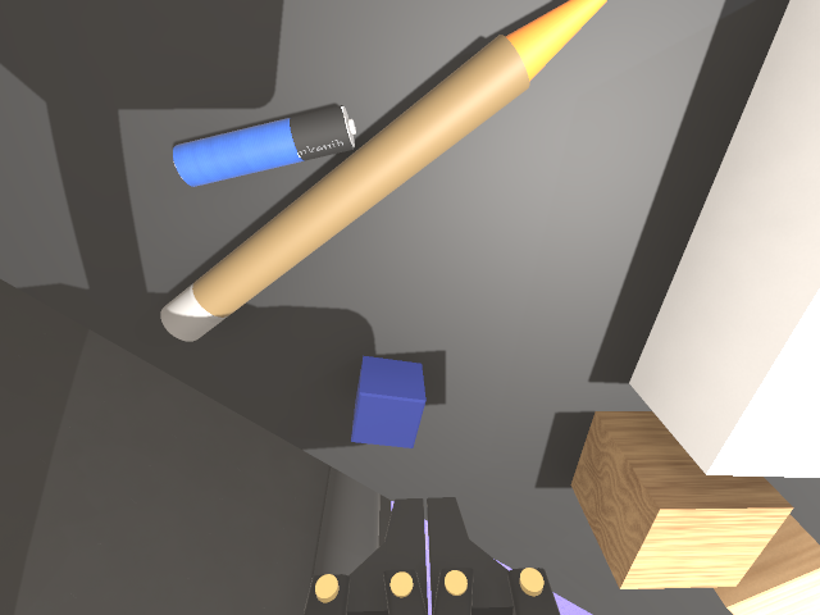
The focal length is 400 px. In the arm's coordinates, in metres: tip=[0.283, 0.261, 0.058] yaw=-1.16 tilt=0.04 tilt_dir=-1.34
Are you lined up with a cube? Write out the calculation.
Cube: at (669, 508)
Spot straight below the gripper: (418, 427)
Gap right in the picture ≈ 0.073 m
Gap up in the picture ≈ -0.018 m
Picture right, in the arm's axes = (cos(yaw), sin(yaw)) = (cos(-1.16), sin(-1.16)) = (0.399, -0.917)
Picture up, in the arm's axes = (-sin(yaw), cos(yaw)) = (0.917, 0.399)
Move = gap right · picture right + gap up · picture up = 0.073 · (0.399, -0.917) + (-0.018) · (0.917, 0.399) = (0.013, -0.074) m
New position = tip + move = (0.283, 0.261) + (0.013, -0.074) = (0.296, 0.187) m
Length of the move = √(0.013² + (-0.074)²) = 0.075 m
Lined up (within 0.02 m)? 0.075 ≥ 0.02, so no
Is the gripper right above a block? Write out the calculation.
Block: at (388, 402)
Spot straight below the gripper: (418, 427)
Gap right in the picture ≈ -0.008 m
Gap up in the picture ≈ 0.011 m
Picture right, in the arm's axes = (cos(yaw), sin(yaw)) = (cos(-1.16), sin(-1.16)) = (0.399, -0.917)
Picture up, in the arm's axes = (-sin(yaw), cos(yaw)) = (0.917, 0.399)
Move = gap right · picture right + gap up · picture up = -0.008 · (0.399, -0.917) + 0.011 · (0.917, 0.399) = (0.007, 0.012) m
New position = tip + move = (0.283, 0.261) + (0.007, 0.012) = (0.290, 0.273) m
Length of the move = √(0.007² + 0.012²) = 0.014 m
Lined up (within 0.02 m)? 0.014 < 0.02, so yes
